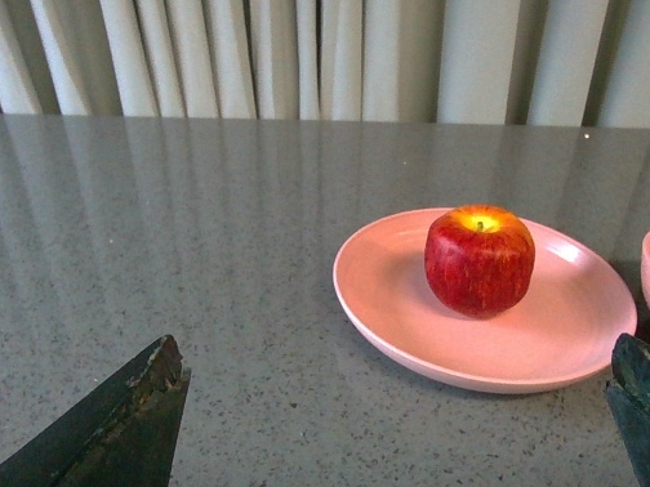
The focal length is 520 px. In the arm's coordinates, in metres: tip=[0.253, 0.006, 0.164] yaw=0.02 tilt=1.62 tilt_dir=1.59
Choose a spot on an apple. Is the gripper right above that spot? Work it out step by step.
Apple: pixel (481, 260)
Spot straight below the gripper: below the image
Gap right in the image ≈ 0.079 m
Gap up in the image ≈ 0.188 m
Image right, in the arm's axes = (cos(yaw), sin(yaw)) = (cos(0.02), sin(0.02)) = (1.000, 0.020)
Image up, in the arm's axes = (-sin(yaw), cos(yaw)) = (-0.020, 1.000)
Move = gap right × image right + gap up × image up = 0.079 × (1.000, 0.020) + 0.188 × (-0.020, 1.000) = (0.075, 0.190) m
Target = tip + move = (0.253, 0.006) + (0.075, 0.190) = (0.328, 0.196) m
Length of the move = √(0.075² + 0.190²) = 0.204 m
Lined up (within 0.02 m)? 0.204 ≥ 0.02, so no
